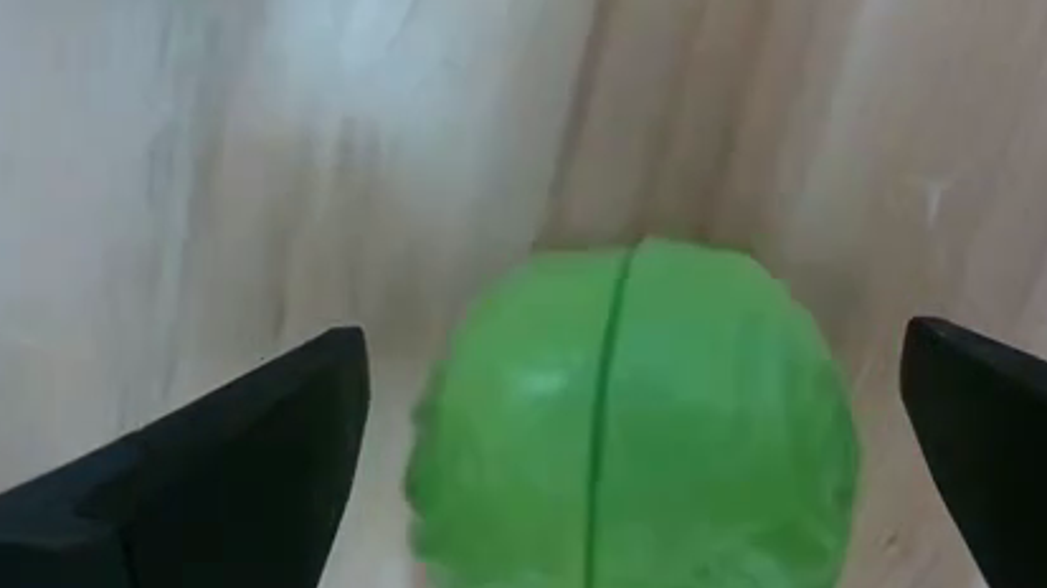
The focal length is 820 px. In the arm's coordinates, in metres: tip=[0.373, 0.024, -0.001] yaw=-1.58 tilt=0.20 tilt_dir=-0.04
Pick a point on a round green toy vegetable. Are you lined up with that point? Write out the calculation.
Round green toy vegetable: pixel (635, 470)
Going straight down, the gripper lands at: (631, 359)
Gap right in the image ~ -0.002 m
Gap up in the image ~ -0.003 m
Image right, in the arm's axes = (cos(yaw), sin(yaw)) = (cos(-1.58), sin(-1.58)) = (-0.009, -1.000)
Image up, in the arm's axes = (-sin(yaw), cos(yaw)) = (1.000, -0.009)
Move = gap right * image right + gap up * image up = -0.002 * (-0.009, -1.000) + (-0.003) * (1.000, -0.009) = (-0.003, 0.002) m
Target = tip + move = (0.373, 0.024) + (-0.003, 0.002) = (0.370, 0.026) m
Length of the move = sqrt((-0.003)**2 + 0.002**2) = 0.004 m
Lined up (within 0.02 m)? 0.004 < 0.02, so yes
